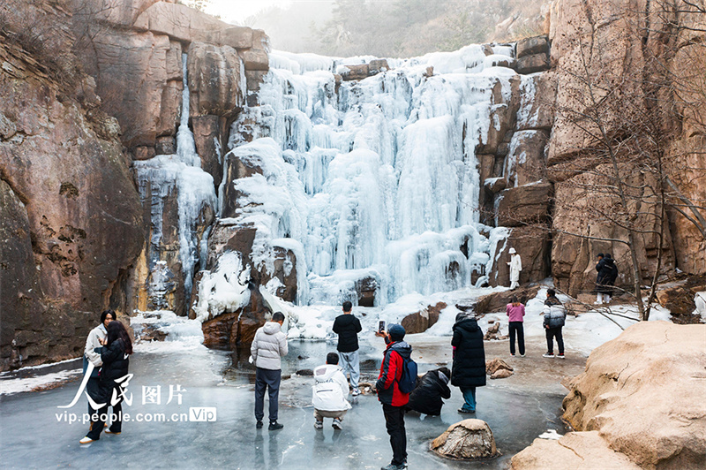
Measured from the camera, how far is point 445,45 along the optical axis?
38.9m

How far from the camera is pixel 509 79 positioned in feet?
73.8

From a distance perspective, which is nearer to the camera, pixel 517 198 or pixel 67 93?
pixel 67 93

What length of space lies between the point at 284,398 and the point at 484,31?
1555 inches

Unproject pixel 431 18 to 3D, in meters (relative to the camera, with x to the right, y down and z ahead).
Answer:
(8.08, -22.41, 47.84)

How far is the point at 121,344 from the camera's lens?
5180 millimetres

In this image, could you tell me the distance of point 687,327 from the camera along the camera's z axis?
544 centimetres

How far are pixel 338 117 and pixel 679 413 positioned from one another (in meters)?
21.8

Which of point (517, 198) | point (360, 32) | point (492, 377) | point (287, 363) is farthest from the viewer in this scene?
point (360, 32)

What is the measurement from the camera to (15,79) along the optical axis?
1073cm

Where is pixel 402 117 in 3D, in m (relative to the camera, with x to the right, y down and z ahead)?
(2.58, -6.06, 23.95)

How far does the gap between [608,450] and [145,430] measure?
499 centimetres

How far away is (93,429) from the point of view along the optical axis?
518cm

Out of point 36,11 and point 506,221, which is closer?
point 36,11

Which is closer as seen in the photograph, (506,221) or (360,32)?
(506,221)

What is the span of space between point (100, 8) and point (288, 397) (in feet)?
62.7

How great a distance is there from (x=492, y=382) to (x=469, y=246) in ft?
41.0

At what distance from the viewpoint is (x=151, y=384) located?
827 centimetres

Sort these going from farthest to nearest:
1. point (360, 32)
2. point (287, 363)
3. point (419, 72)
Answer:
point (360, 32) → point (419, 72) → point (287, 363)

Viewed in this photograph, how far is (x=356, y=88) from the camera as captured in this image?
2439cm

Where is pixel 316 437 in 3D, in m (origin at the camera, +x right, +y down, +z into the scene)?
(-0.42, 2.34, 5.35)

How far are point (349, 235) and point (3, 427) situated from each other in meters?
14.9

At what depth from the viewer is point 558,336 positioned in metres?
9.84
